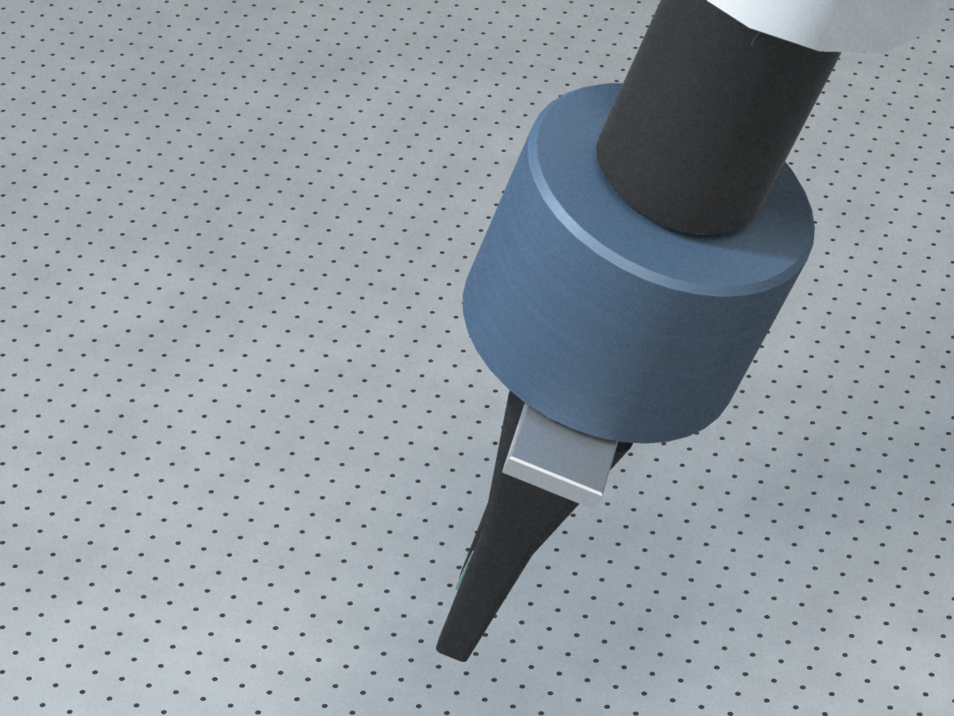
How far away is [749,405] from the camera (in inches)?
55.71

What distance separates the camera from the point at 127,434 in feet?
4.59

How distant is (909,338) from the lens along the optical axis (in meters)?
1.46

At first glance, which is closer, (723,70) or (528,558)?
(723,70)

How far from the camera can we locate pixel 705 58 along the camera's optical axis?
60.1 cm

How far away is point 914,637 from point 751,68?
0.72 meters

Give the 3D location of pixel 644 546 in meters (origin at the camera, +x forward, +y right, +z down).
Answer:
(1.329, 0.080, 0.091)

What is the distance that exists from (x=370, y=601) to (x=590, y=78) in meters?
0.48

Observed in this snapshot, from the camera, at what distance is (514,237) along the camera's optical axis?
2.114ft

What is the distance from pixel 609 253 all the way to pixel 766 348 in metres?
0.84

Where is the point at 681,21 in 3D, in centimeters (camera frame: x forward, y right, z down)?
(60.3, 4.5, -7.3)

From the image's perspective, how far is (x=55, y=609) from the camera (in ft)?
4.25

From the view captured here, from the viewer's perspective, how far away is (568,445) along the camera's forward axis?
0.65m

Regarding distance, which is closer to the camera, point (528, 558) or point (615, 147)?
point (615, 147)

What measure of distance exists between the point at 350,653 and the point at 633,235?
66.9 centimetres

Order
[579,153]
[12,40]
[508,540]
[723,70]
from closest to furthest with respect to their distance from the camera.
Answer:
[723,70] < [579,153] < [508,540] < [12,40]

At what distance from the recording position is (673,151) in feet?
2.03

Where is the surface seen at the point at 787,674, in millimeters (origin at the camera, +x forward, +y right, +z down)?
(1260, 141, 144)

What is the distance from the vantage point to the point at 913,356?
56.98 inches

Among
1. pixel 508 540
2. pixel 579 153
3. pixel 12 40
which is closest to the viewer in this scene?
pixel 579 153

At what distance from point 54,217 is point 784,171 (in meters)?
0.94

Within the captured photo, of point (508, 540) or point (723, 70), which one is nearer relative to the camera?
point (723, 70)

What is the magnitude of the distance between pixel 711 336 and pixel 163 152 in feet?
3.28
